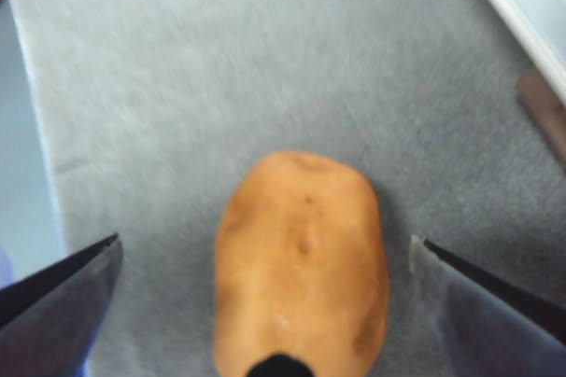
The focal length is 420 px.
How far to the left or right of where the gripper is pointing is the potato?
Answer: Best guess: 0.008 m to the right.
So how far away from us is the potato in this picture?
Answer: 0.126 m, roughly.
